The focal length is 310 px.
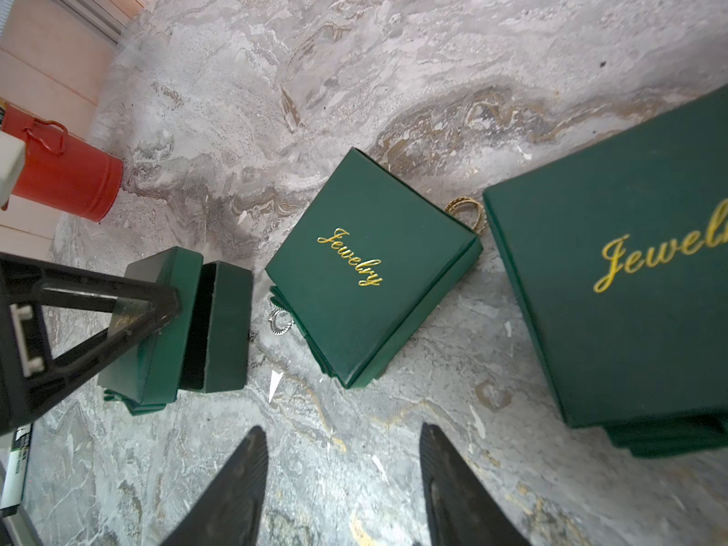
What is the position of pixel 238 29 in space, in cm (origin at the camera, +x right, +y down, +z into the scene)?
(-14.1, -25.4, 33.1)

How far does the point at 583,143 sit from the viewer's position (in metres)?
0.149

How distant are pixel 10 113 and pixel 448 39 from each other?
0.456 meters

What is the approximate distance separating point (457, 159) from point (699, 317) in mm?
119

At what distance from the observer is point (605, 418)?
0.322ft

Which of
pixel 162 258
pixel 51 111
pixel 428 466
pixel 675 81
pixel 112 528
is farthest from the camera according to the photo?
pixel 51 111

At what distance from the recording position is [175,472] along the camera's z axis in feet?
0.749

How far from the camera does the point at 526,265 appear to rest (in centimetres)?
11.7

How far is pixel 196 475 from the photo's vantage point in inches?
8.56

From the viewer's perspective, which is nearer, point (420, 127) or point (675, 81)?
point (675, 81)

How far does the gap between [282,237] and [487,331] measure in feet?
0.504

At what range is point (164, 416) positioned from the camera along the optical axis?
9.77 inches

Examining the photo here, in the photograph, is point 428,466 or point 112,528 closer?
point 428,466

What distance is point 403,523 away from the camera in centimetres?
14.9

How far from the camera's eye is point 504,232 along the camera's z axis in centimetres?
12.3

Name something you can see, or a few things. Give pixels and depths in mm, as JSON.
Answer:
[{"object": "large green box", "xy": [664, 245], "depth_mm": 101}, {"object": "small white scrap", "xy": [275, 381], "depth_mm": 203}]

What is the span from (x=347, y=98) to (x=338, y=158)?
46 mm

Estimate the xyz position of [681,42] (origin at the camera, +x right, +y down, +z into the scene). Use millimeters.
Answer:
(138, -94, 140)
